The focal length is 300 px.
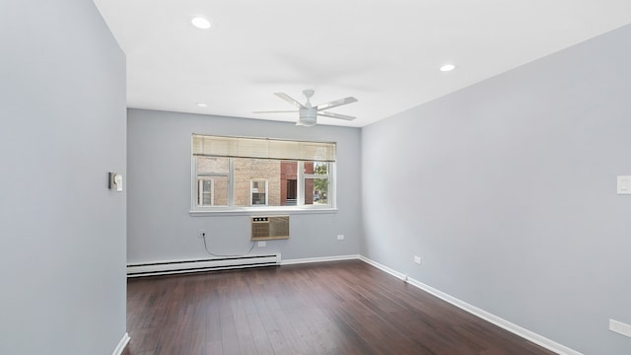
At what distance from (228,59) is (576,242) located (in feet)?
11.3

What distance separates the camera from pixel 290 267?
5.08 m

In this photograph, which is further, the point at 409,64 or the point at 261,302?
the point at 261,302

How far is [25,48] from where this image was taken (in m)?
1.21

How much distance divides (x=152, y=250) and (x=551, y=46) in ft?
18.1

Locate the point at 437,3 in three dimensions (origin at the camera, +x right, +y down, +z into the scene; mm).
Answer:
(798, -1141, 1938)

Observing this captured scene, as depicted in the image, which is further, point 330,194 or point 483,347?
point 330,194

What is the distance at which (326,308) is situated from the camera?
3426 millimetres

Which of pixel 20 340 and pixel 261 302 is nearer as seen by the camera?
pixel 20 340

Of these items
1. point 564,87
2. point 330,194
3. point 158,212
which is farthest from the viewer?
point 330,194

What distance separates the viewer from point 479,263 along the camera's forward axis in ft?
10.8

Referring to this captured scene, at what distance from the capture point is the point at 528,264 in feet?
9.20

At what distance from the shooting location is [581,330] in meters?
2.41

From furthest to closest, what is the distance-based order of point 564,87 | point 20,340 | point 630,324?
1. point 564,87
2. point 630,324
3. point 20,340

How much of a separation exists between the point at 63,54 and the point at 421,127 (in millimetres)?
3920

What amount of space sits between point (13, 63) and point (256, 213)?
4.19 meters

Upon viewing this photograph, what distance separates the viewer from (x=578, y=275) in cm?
245

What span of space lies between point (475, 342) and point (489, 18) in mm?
2710

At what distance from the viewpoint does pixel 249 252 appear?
509 centimetres

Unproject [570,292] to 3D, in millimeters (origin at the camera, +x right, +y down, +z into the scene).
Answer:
(2151, 970, 2494)

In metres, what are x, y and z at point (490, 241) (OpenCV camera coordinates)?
(1.88, 0.68, 3.17)

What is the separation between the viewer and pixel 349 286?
418 centimetres

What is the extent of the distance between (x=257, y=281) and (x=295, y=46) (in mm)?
3271
